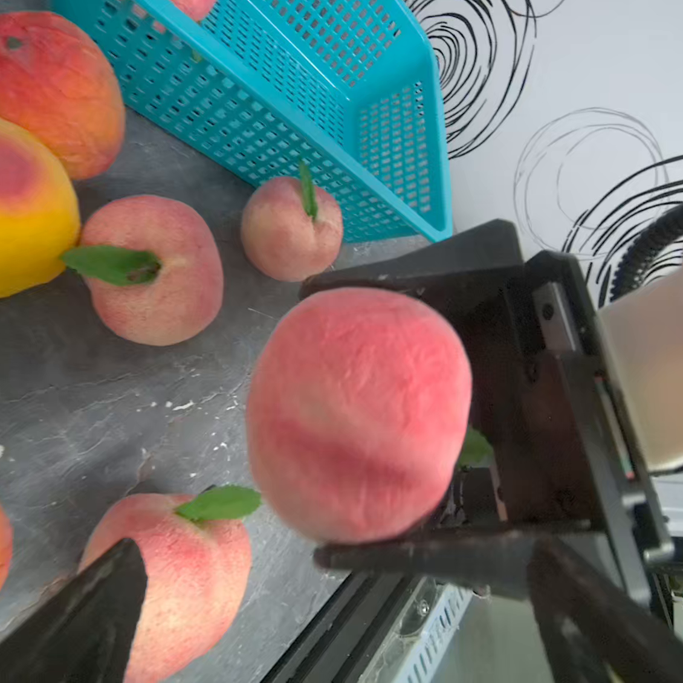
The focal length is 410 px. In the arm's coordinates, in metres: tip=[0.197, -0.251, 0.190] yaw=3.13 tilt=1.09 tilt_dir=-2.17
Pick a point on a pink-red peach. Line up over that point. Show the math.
Pink-red peach: at (360, 384)
Where the gripper would land: (102, 521)
Gap right in the picture ≈ 0.003 m
Gap up in the picture ≈ 0.037 m
Picture right, in the arm's axes = (cos(yaw), sin(yaw)) = (cos(3.13), sin(3.13)) = (-1.000, 0.012)
Picture up, in the arm's axes = (-sin(yaw), cos(yaw)) = (-0.012, -1.000)
Move = gap right · picture right + gap up · picture up = 0.003 · (-1.000, 0.012) + 0.037 · (-0.012, -1.000) = (-0.003, -0.037) m
Target = tip + move = (0.197, -0.251) + (-0.003, -0.037) = (0.194, -0.288) m
Distance to move = √((-0.003)² + (-0.037)²) = 0.037 m
Lined up before moving (within 0.02 m)? 0.037 ≥ 0.02, so no
